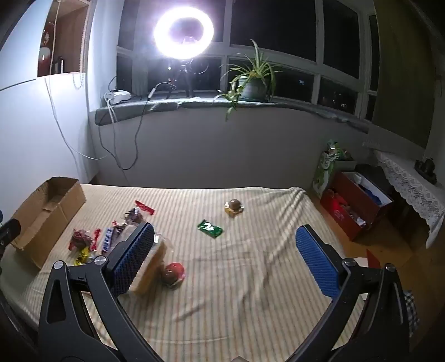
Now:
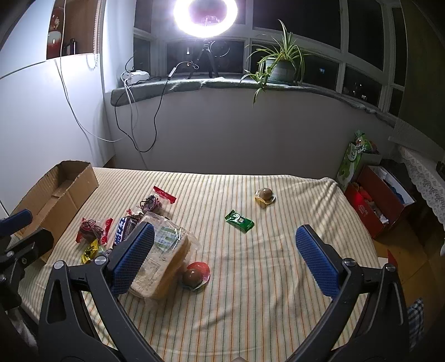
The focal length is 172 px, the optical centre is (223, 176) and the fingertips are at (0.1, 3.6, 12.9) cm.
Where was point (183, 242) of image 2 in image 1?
[159, 245]
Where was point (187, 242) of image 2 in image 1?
[164, 245]
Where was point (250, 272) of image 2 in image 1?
[219, 271]
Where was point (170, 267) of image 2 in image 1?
[150, 266]
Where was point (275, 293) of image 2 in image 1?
[242, 289]
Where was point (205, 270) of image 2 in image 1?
[180, 270]
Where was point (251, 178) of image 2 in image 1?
[221, 191]
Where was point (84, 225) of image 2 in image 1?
[75, 235]
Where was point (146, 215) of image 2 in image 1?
[130, 224]
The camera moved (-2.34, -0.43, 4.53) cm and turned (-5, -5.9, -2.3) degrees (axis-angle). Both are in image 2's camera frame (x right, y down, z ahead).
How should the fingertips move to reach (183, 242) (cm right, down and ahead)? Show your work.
In image 1: (159, 245)
Lens distortion: too large to triangulate
Depth ≈ 20.0 cm
Right of the camera ≈ -5.1 cm
Down from the camera ≈ 8.3 cm
Offset = (right, down, depth) - fingertips = (-5.1, 8.3, 20.0) - (0.1, 3.6, 12.9) = (-5.2, 4.7, 7.1) cm
Between the fingers? no
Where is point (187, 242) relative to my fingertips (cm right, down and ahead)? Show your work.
In image 1: (164, 245)
Lens distortion: too large to triangulate
Depth ≈ 20.8 cm
Right of the camera ≈ -4.7 cm
Down from the camera ≈ 8.6 cm
Offset = (right, down, depth) - fingertips = (-4.7, 8.6, 20.8) - (0.1, 3.6, 12.9) = (-4.8, 5.0, 7.9) cm
Between the fingers? no
